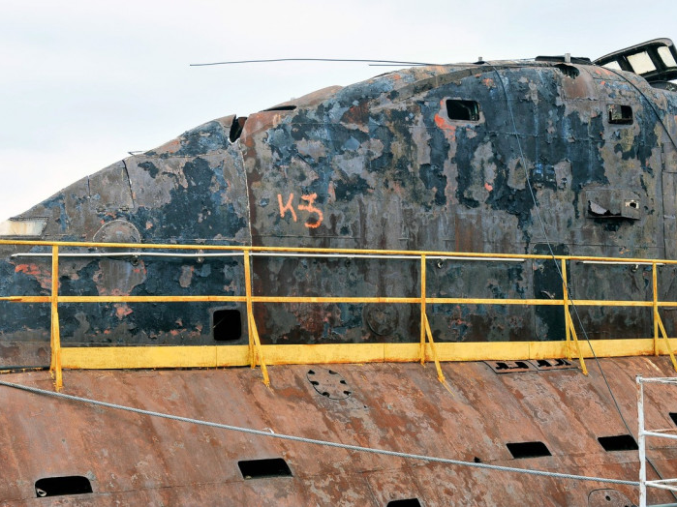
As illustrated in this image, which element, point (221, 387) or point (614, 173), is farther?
point (614, 173)

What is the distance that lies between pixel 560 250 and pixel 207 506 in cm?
625

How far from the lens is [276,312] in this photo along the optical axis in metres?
10.6

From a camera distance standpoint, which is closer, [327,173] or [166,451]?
[166,451]

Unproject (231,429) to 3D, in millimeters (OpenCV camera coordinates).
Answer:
(-923, 1522, 8149)

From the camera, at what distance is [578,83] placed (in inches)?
494

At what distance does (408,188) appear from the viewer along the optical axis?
1149 centimetres

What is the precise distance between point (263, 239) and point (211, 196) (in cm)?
76

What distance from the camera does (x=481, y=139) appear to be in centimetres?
1191

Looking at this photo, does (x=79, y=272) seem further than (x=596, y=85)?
No

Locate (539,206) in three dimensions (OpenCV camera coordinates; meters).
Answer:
(2.60, -0.61, 12.13)

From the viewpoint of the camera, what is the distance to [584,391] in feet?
37.1

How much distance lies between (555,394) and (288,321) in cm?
329

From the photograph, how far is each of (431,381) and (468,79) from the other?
3.97 metres

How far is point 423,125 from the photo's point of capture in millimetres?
11655

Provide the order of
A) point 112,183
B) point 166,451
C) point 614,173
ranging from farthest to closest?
1. point 614,173
2. point 112,183
3. point 166,451

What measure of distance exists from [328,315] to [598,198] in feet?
13.6

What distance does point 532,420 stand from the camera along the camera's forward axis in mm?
10520

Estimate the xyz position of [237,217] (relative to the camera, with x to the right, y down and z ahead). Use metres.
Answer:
(-1.13, -0.41, 10.60)

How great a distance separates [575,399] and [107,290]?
5541mm

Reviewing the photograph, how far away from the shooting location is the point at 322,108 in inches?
446

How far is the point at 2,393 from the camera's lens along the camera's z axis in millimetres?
8417

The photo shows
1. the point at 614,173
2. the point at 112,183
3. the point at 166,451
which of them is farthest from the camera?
the point at 614,173
